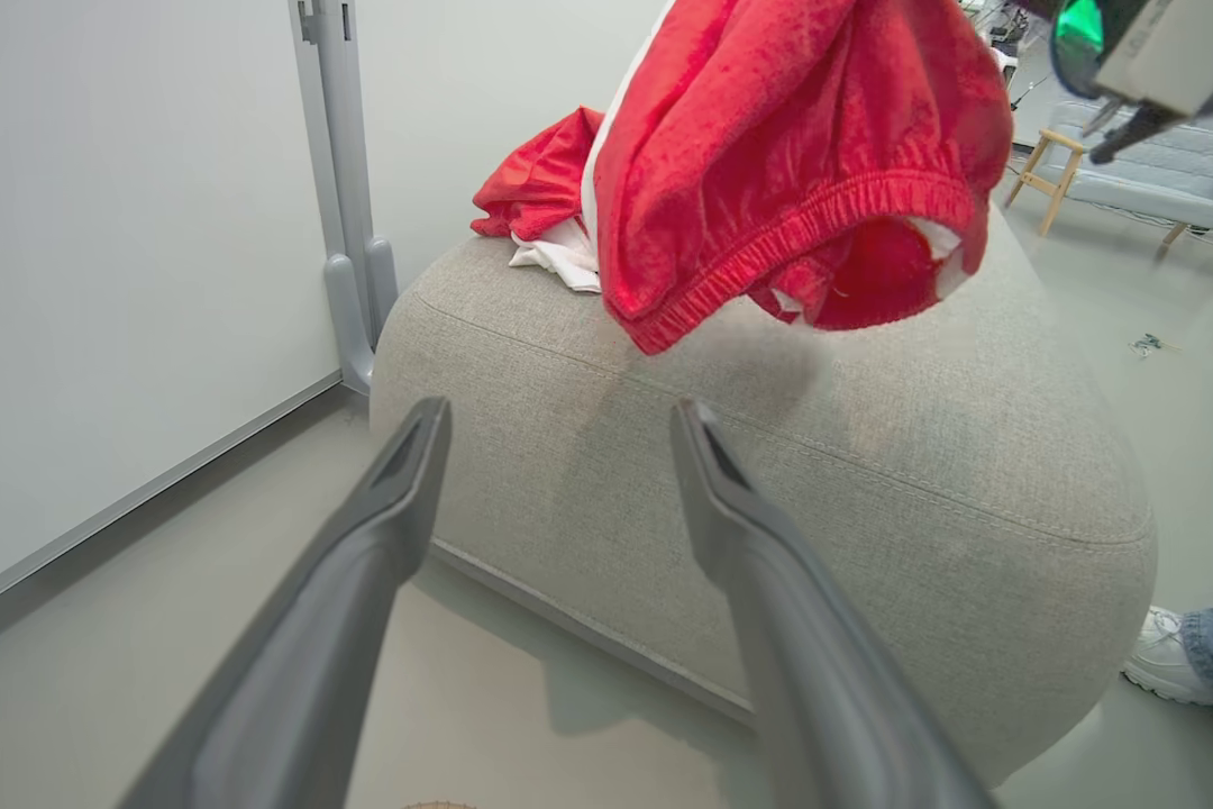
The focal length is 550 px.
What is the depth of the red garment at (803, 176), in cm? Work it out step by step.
Real size ≈ 14.1 cm
Opposite edges: (593, 176), (1000, 176)
Apparent size = 1000 - 593 = 407 px
Depth = focal length * real size / apparent size = 550 * 14.1 / 407 = 19.1 cm
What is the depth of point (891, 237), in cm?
21.9
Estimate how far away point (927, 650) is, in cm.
30.8
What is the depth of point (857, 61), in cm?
18.2
